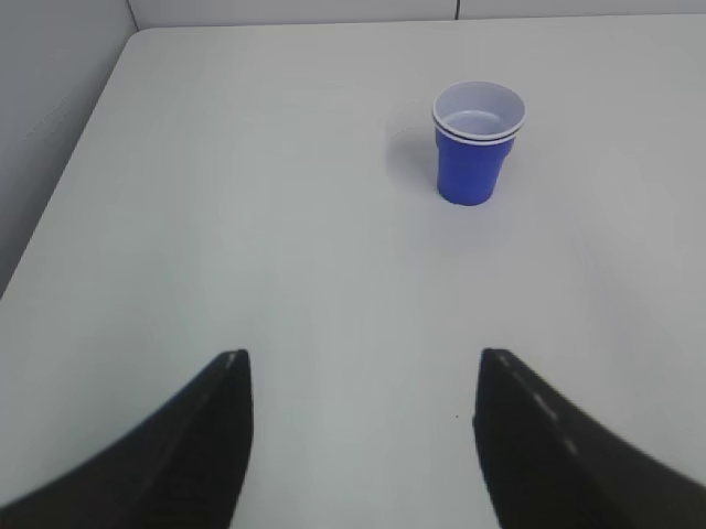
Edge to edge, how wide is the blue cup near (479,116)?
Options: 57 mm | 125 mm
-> 57 mm
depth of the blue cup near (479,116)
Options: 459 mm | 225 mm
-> 459 mm
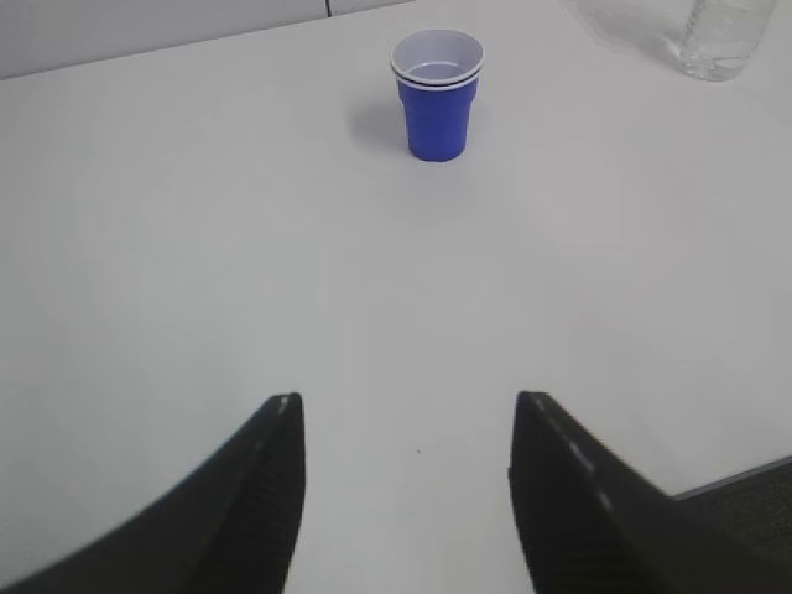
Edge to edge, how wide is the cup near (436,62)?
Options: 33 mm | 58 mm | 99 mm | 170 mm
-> 58 mm
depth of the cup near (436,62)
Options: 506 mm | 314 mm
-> 506 mm
